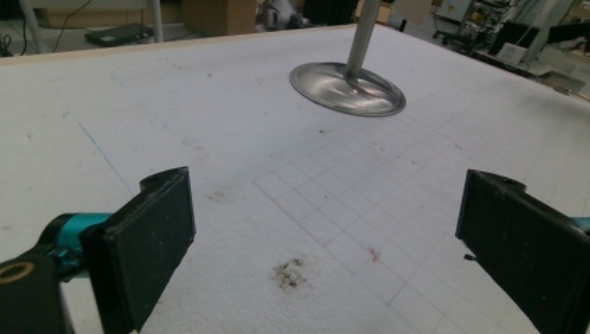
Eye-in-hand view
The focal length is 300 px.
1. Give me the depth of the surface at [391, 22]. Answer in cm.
328.1 centimetres from the camera.
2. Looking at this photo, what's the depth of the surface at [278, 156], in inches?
Depth: 9.8 inches.
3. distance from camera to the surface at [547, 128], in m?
About 0.404 metres.
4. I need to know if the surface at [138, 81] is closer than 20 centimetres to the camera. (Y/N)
N
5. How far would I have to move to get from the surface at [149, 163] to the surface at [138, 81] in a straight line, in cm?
That's roughly 13.8 centimetres.
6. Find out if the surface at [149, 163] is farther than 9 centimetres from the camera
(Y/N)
Y
